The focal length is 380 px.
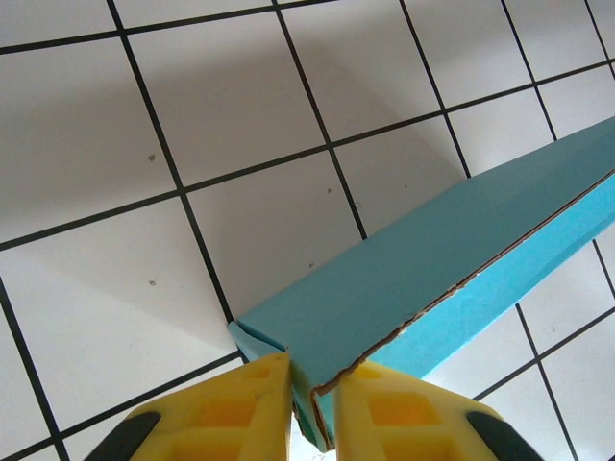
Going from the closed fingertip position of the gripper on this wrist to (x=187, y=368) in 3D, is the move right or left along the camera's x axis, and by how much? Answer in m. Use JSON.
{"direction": "left", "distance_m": 0.067}

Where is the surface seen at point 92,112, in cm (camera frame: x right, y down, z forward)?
(-12.0, -6.7, 21.2)

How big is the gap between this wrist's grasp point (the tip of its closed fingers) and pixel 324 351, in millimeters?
6

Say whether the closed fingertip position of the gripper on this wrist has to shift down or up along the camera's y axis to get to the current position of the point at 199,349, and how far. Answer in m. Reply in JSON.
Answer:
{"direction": "down", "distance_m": 0.032}

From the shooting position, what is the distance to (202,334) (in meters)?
0.22

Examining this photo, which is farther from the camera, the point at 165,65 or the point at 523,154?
the point at 523,154

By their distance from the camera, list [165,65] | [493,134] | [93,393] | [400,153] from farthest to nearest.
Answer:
[493,134] > [400,153] > [165,65] > [93,393]

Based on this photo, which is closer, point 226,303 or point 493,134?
point 226,303

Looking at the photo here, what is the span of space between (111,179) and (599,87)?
40.9cm

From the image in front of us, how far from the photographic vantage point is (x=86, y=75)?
21.3cm

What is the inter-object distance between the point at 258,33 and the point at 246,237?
135mm

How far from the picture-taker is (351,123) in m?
0.26

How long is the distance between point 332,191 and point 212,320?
4.33 inches

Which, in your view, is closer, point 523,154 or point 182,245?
point 182,245

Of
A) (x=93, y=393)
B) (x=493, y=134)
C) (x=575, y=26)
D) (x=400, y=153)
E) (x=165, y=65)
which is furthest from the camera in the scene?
(x=575, y=26)

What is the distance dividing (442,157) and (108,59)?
0.23m

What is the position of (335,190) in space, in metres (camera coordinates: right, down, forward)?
(0.020, -0.028, 0.251)

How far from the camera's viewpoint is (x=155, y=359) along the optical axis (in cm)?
20.7

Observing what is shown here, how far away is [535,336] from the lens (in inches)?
11.31

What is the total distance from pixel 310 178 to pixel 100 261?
0.434ft

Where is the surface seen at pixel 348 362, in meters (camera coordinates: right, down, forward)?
(0.009, 0.028, 0.081)

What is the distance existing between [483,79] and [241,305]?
257mm

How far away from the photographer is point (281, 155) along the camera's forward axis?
0.24 m

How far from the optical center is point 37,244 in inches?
7.73

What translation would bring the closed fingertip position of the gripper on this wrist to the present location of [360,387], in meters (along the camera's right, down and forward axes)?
(0.009, -0.005, -0.022)

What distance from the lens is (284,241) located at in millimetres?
237

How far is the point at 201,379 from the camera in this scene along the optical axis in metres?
0.21
